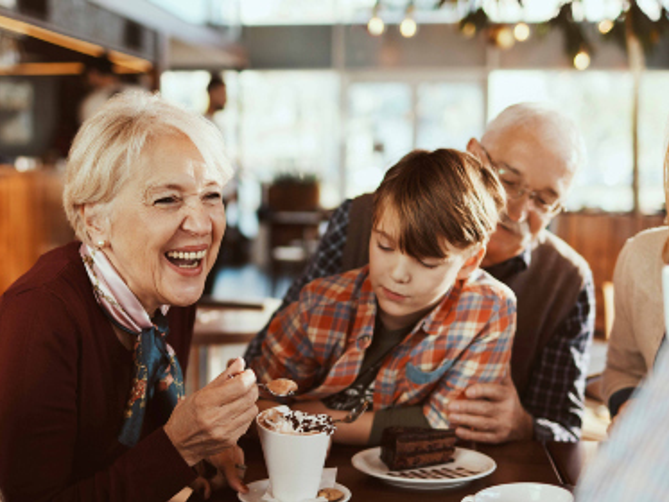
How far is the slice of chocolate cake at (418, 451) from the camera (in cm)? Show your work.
Edge pixels: (380, 448), (455, 448)
Actual span ≈ 13.3 cm
Apparent span = 455 - 380 = 75 px
Focal length ≈ 870 px
Depth = focal length · actual span / apparent span = 870 · 13.3 / 75 = 154.3 cm
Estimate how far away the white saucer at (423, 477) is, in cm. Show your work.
Edge pixels: (352, 465), (496, 465)
Actual span ≈ 25.2 cm
Apparent span = 496 - 352 = 144 px
Depth = focal length · actual span / apparent span = 870 · 25.2 / 144 = 152.2 cm
